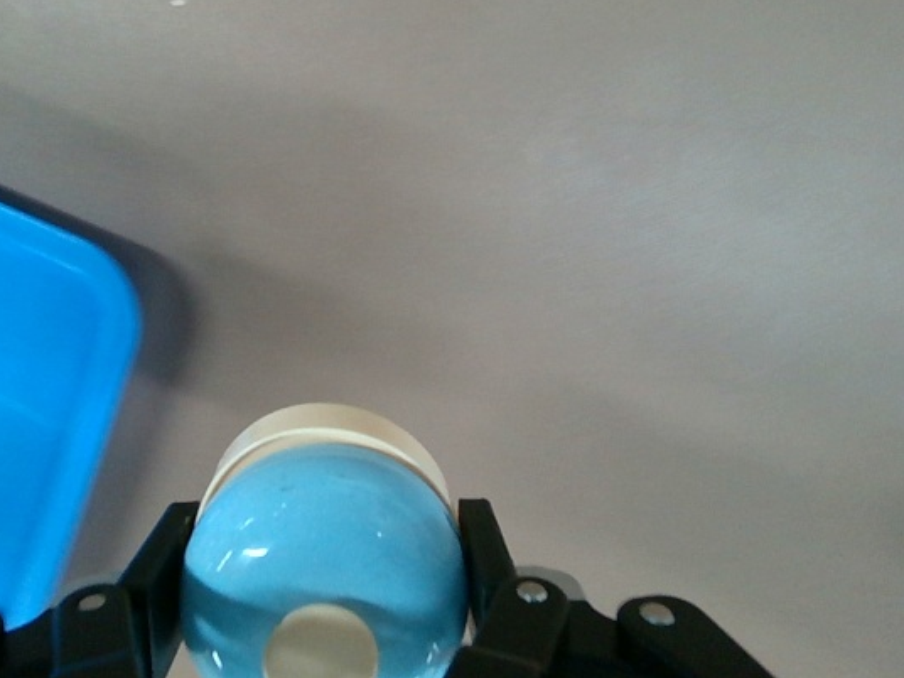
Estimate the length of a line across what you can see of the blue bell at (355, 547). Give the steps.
True size ≈ 5.3 cm
Endpoints: (188, 547), (461, 547)
Size in the image = 461 − 188 = 273 px
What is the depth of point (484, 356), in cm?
29.2
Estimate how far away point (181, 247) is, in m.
0.295
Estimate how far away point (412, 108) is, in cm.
27.5
